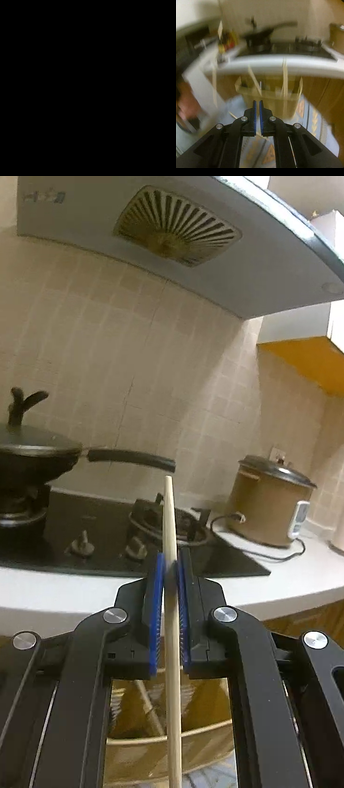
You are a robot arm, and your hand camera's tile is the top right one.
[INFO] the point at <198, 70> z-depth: 57.9 cm
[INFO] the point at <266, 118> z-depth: 8.5 cm
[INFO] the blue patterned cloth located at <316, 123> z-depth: 21.0 cm
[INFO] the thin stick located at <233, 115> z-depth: 32.9 cm
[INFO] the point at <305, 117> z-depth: 24.4 cm
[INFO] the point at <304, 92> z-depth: 43.3 cm
